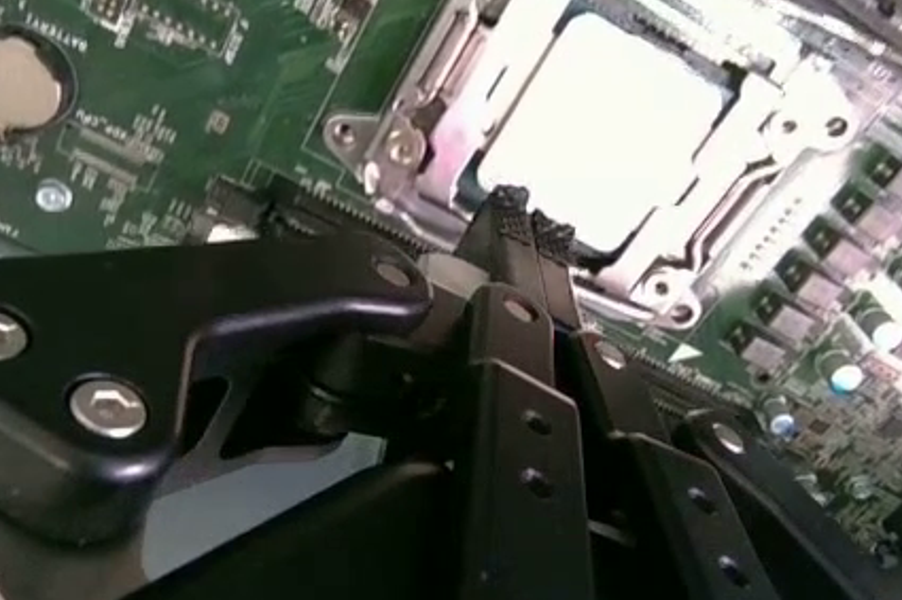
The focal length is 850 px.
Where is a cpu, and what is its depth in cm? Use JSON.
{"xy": [629, 126], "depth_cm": 17.8}
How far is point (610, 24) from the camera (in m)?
0.169
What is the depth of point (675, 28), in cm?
17.2
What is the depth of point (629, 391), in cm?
11.7
